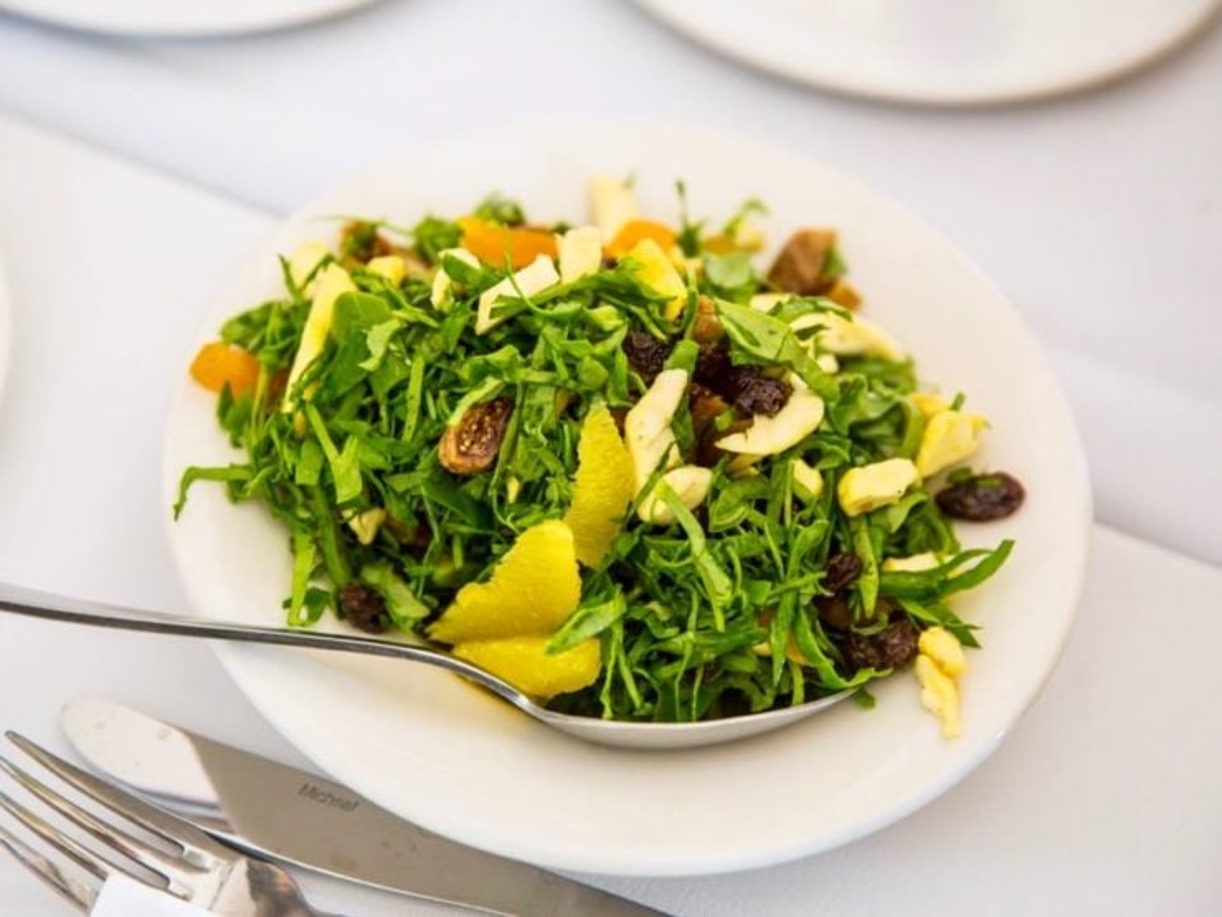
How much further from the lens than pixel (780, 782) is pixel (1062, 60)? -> 5.8 inches.
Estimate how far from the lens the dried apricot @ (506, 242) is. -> 17.9 inches.
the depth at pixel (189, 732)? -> 16.9 inches.
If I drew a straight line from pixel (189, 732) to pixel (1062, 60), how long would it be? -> 11.8 inches.
